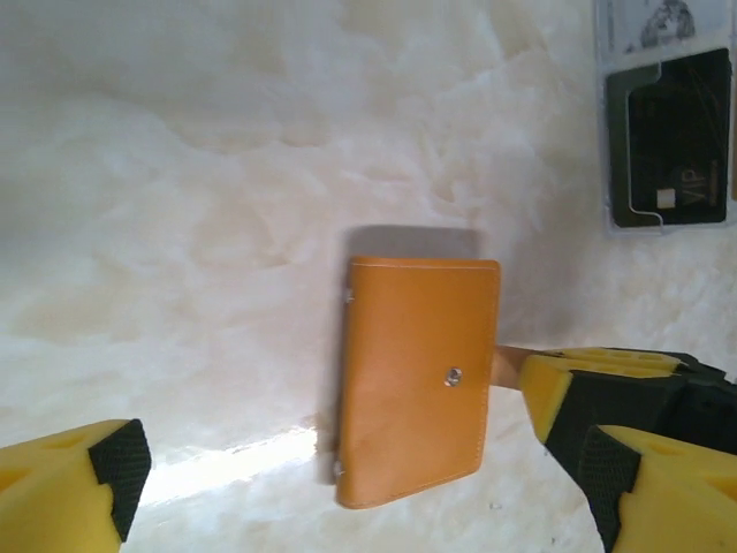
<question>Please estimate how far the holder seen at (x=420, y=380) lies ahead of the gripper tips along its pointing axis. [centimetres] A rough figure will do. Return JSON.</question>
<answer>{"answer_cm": 9}</answer>
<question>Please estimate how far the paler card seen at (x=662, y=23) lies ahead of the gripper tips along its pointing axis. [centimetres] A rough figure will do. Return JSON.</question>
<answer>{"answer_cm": 20}</answer>
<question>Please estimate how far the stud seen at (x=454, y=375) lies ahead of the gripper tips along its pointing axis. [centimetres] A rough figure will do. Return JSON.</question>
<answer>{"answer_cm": 10}</answer>
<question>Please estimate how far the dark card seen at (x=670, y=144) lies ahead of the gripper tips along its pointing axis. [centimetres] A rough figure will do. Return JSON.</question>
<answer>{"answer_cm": 19}</answer>
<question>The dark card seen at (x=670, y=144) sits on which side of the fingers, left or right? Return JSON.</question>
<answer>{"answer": "right"}</answer>
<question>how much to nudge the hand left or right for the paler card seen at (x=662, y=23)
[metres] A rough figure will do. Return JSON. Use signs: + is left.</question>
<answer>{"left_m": -0.15}</answer>
